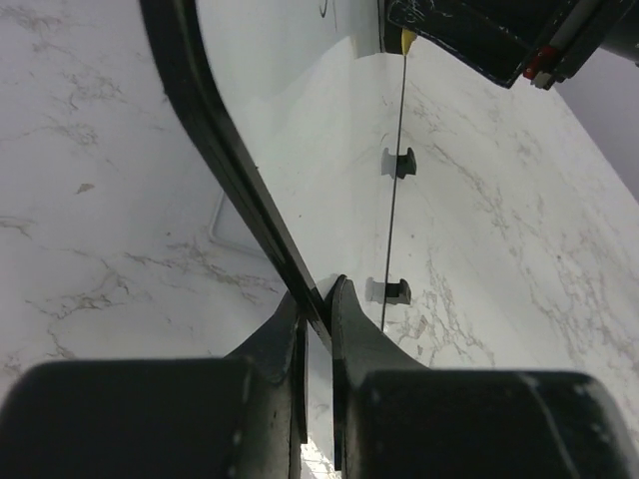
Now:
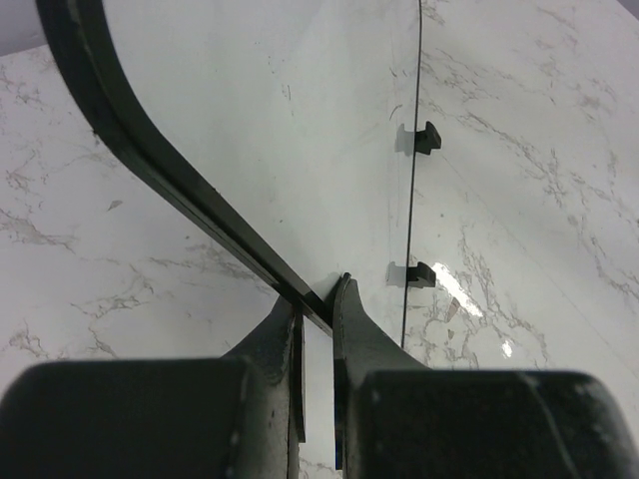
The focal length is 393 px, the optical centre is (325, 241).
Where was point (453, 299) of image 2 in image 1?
[422, 317]
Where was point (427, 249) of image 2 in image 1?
[401, 268]
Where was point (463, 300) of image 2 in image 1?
[430, 318]
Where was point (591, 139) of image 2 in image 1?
[525, 182]
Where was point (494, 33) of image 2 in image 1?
[453, 75]
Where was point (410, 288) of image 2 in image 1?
[387, 304]
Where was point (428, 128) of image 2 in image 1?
[409, 153]
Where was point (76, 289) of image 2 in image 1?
[33, 283]
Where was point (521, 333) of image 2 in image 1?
[476, 351]
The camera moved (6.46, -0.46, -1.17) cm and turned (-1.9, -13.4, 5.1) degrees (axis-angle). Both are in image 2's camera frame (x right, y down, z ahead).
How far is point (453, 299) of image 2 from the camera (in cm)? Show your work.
In image 1: (422, 317)
Lens distortion: small
With the camera's turn undone = (422, 317) rotated by (1.9, 13.4, -5.1) degrees = (533, 296)
Parallax in x = 533 - 453 = 80 px
Pixels from centre = 533 - 325 = 208 px
Depth = (focal length · move right - pixels from centre · move ahead) / parallax = (393 · 6.46 - 208 · (-1.17)) / 80 = (2538.78 - (-243.36)) / 80 = 2782.14 / 80 = 34.8 cm
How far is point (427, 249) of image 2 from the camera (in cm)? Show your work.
In image 1: (401, 268)
Lens distortion: small
With the camera's turn undone = (401, 268) rotated by (1.9, 13.4, -5.1) degrees = (504, 245)
Parallax in x = 504 - 427 = 77 px
Pixels from centre = 504 - 325 = 179 px
Depth = (focal length · move right - pixels from centre · move ahead) / parallax = (393 · 6.46 - 179 · (-1.17)) / 77 = (2538.78 - (-209.43)) / 77 = 2748.21 / 77 = 35.7 cm
